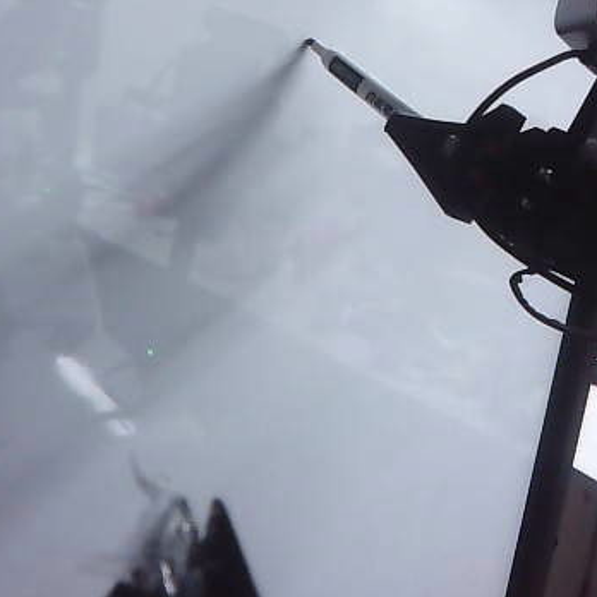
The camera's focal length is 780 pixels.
The gap from the gripper tips to the whiteboard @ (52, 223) is around 33.1 centimetres.
